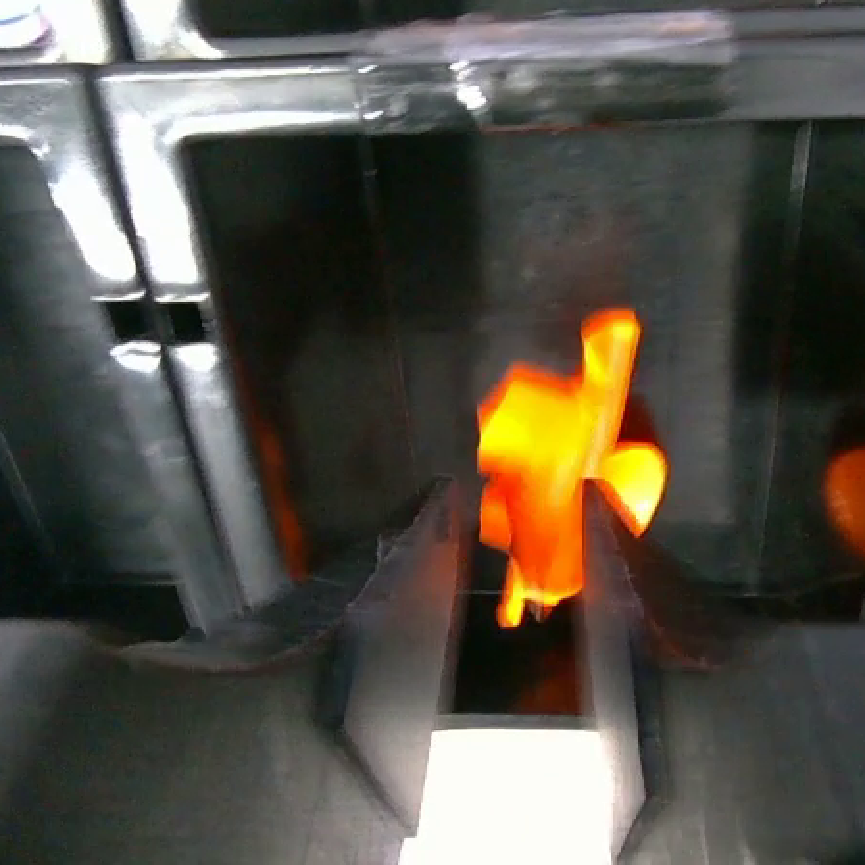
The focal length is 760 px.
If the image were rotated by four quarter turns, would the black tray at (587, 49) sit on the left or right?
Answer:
Right
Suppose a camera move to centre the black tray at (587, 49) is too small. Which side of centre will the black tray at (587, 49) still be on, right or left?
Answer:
Right
